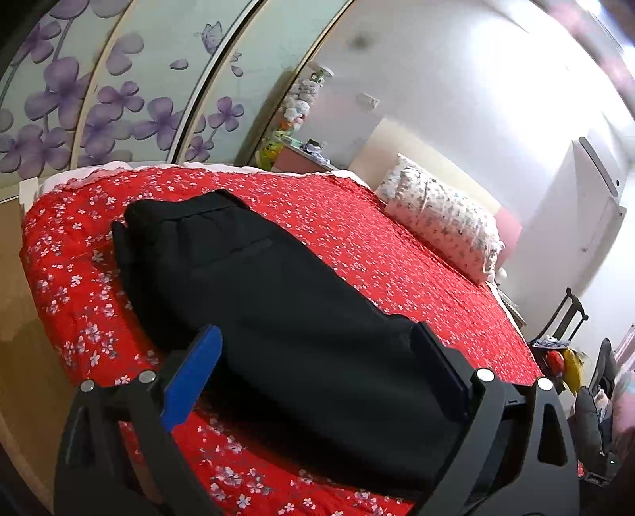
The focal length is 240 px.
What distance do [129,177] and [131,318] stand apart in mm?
209

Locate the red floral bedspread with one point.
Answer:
[397, 246]

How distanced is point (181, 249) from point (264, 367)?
113mm

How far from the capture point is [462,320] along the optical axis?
56.9 cm

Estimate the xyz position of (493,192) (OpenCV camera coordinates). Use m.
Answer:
(1.458, -0.557, 1.574)

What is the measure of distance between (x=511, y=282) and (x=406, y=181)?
1.482 meters

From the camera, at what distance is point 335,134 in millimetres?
1852

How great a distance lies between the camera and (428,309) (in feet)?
1.614

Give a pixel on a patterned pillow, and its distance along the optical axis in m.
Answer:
(441, 218), 1.113 m

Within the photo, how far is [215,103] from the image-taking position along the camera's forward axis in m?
1.325

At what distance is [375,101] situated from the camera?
5.528 feet

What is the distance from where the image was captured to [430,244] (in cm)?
115.2

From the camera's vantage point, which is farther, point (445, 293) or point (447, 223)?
point (447, 223)

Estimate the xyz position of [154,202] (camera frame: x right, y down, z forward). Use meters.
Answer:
(-0.159, -0.057, 0.197)

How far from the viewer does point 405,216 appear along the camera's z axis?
1.171 meters

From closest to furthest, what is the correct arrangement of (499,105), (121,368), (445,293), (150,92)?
(121,368)
(445,293)
(150,92)
(499,105)

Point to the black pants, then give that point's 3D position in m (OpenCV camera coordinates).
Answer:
(254, 286), at (-0.052, 0.022, 0.201)

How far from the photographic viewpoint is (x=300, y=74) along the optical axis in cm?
164.9

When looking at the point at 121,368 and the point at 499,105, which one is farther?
the point at 499,105

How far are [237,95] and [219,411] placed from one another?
75.80 inches
